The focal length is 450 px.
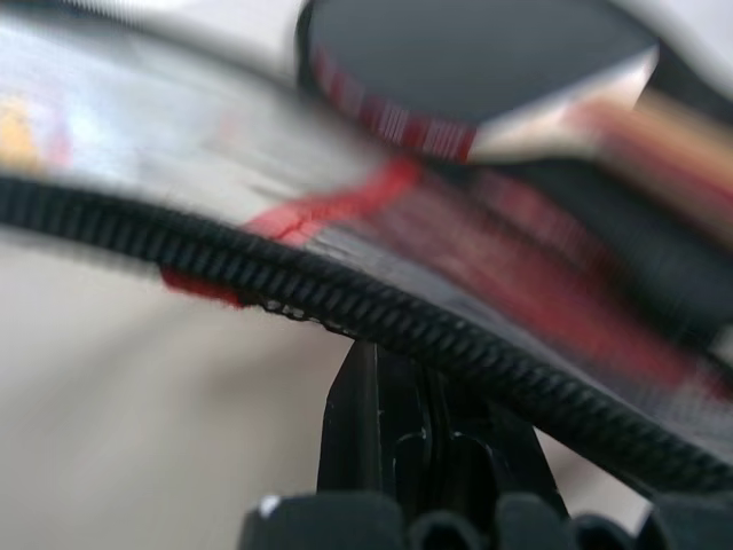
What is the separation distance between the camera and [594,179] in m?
0.170

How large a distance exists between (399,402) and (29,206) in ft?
0.213

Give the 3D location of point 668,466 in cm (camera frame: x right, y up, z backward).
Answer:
(4.5, -2.9, -6.6)

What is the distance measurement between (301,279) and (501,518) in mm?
43

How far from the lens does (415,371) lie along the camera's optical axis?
0.077m

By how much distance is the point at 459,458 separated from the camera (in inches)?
2.51

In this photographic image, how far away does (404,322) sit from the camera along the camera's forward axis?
0.232ft

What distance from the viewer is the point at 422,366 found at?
3.04 inches

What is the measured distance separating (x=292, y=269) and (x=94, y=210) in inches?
1.28

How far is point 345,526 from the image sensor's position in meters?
0.045

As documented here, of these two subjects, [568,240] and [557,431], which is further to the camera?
[568,240]

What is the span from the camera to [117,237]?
6.9cm

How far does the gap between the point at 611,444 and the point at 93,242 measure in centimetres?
8.6

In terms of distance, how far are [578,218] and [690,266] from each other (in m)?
0.038

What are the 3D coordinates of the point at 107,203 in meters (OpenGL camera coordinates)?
(-0.042, 0.012, -0.071)

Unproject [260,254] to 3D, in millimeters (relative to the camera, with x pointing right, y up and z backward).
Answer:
(-17, 3, -72)

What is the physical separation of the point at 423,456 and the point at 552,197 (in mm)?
128

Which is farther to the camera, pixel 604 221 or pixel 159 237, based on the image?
pixel 604 221

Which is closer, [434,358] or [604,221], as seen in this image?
[434,358]

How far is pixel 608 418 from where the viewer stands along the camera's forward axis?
0.069 metres

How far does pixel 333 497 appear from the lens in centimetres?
4.7
